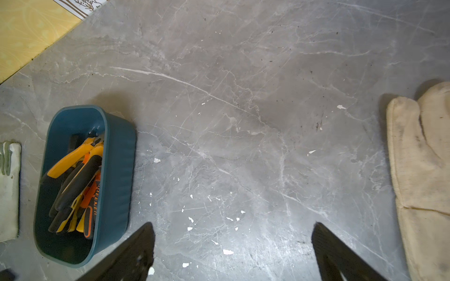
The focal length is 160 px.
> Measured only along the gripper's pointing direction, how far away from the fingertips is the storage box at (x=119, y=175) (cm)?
Approximately 15.8 cm
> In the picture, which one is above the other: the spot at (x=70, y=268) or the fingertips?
The fingertips
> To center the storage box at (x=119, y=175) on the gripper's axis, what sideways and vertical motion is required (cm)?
Left by 19.5 cm and down by 8.4 cm
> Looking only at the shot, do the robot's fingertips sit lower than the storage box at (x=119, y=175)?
Yes
